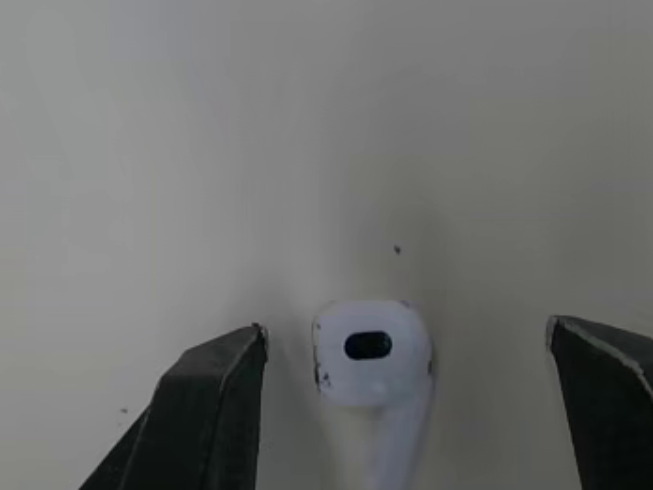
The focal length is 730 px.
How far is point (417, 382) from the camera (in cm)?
10.9
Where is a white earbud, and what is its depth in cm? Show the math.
Position in the image: (372, 344)
Edges: (334, 402), (430, 402)
Size in pixels = 430 − 334 = 96 px
Actual size ≈ 1.5 cm
Depth = focal length × actual size ÷ size in pixels = 730 × 1.5 ÷ 96 = 11.4 cm
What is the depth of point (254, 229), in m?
0.108
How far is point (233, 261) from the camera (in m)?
0.109
